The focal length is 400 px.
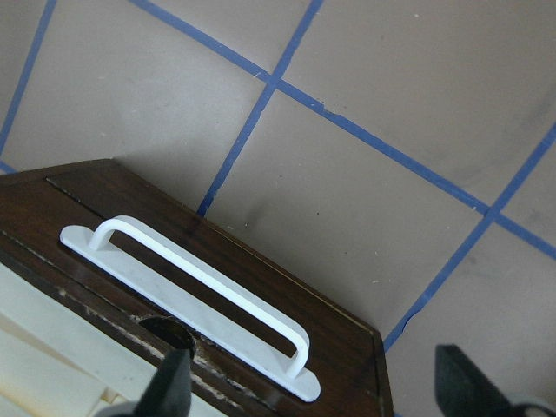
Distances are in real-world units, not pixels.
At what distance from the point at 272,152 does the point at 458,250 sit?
0.680ft

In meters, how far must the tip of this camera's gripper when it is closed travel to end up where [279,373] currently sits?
0.122

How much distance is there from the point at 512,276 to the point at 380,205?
0.145m

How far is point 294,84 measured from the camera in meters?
0.385

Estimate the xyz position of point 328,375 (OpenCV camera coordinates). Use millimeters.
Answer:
(35, 130, 308)

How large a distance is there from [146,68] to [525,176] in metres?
0.380

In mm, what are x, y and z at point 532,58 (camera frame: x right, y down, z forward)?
(217, -128, 347)

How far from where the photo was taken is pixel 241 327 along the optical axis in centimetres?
30.3

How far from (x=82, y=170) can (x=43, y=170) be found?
41mm

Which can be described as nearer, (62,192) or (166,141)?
(62,192)

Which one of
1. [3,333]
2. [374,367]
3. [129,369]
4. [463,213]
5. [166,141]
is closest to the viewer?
[3,333]

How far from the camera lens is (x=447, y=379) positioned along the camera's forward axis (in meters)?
0.134

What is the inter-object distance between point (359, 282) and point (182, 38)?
11.93 inches

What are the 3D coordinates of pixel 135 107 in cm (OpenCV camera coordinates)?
(-15.3, -10.2, 41.6)

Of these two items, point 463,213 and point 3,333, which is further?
point 463,213

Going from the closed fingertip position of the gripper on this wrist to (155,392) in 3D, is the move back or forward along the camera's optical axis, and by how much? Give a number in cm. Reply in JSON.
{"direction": "back", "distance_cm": 4.4}

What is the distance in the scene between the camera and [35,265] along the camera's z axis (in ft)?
0.779

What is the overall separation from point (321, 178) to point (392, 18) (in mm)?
158

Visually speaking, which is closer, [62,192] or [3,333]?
[3,333]

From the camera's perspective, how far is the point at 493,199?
378 millimetres

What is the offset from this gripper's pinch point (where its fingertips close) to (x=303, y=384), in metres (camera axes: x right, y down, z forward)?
(0.003, 0.062, 0.114)

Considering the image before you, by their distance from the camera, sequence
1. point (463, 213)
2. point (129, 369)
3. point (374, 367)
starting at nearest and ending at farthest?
point (129, 369), point (374, 367), point (463, 213)

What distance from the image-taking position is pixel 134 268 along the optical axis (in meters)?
0.280

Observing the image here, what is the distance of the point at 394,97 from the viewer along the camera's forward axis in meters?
0.373

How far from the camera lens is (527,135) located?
361mm

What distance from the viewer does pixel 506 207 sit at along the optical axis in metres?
0.378

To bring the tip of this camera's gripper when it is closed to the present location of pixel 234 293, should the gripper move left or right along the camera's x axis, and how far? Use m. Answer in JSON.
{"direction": "left", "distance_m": 0.043}
